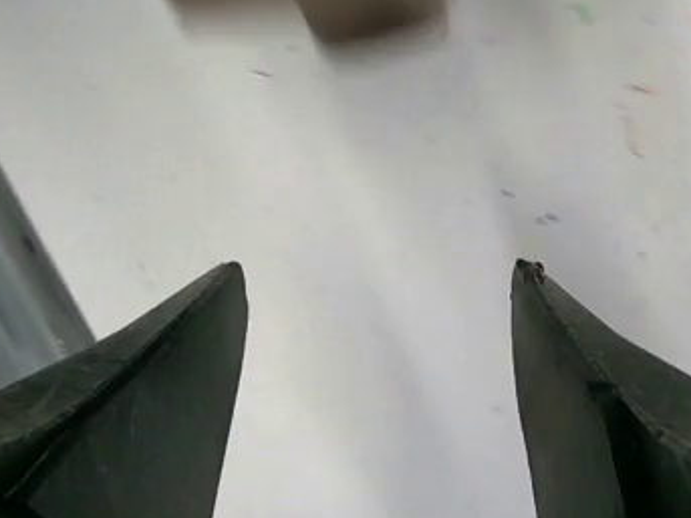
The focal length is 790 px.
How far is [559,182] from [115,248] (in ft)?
0.54

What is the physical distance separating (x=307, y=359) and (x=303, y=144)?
3.26 inches

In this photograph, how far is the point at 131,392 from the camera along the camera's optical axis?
0.09m

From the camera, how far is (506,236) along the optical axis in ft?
0.88

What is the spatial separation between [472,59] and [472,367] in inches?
4.38

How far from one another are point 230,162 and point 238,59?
0.120 feet

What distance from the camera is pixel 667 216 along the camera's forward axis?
254mm

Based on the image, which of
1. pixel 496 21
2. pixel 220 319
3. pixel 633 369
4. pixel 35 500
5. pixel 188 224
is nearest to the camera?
pixel 35 500

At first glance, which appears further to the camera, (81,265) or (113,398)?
(81,265)

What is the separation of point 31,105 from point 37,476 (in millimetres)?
249

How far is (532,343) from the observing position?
121 millimetres

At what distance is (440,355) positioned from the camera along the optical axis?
0.29 metres

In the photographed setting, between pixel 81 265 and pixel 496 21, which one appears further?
pixel 81 265

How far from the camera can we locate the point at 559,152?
0.25 metres

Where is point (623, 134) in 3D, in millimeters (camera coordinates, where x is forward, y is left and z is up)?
(248, -90, 40)

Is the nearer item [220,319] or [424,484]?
[220,319]

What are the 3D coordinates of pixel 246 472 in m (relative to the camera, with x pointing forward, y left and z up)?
(0.329, 0.039, -0.085)

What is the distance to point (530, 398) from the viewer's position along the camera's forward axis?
4.98 inches

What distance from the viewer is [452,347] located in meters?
0.29

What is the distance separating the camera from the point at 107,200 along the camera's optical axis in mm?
299

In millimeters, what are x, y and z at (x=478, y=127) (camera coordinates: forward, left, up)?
(258, -44, 43)

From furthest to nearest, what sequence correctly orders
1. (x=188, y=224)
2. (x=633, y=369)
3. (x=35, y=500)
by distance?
(x=188, y=224)
(x=633, y=369)
(x=35, y=500)

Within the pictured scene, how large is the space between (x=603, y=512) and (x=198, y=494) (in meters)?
0.06
